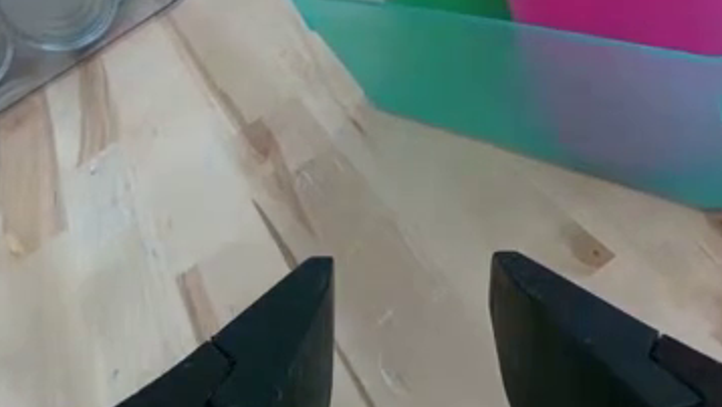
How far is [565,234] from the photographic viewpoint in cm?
21.2

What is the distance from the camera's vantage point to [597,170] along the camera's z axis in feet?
0.71

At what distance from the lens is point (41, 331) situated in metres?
0.29

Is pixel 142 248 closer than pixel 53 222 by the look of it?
Yes

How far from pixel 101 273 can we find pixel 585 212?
20.9cm

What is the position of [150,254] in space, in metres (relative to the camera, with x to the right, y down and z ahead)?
(-0.093, 0.023, 0.291)

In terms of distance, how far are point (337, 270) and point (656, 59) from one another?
13.0 cm

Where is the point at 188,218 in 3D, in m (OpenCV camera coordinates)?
(-0.078, 0.007, 0.297)

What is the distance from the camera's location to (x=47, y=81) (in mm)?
460

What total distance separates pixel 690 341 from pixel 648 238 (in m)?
0.04

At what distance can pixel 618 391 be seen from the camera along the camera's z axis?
0.216 feet

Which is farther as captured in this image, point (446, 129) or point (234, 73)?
point (234, 73)

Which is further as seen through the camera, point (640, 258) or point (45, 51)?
point (45, 51)

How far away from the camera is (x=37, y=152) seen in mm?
399

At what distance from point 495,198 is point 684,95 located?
8.2 centimetres

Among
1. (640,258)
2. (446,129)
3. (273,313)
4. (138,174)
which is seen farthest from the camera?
(138,174)

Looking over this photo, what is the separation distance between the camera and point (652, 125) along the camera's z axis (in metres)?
0.18

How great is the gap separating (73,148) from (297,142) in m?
0.16

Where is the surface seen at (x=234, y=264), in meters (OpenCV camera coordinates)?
(-0.051, 0.024, 0.265)

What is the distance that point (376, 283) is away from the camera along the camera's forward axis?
0.756ft

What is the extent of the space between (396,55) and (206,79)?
0.17 meters

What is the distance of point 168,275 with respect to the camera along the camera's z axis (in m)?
0.28

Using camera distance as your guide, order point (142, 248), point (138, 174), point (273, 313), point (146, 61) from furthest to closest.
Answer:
point (146, 61) → point (138, 174) → point (142, 248) → point (273, 313)
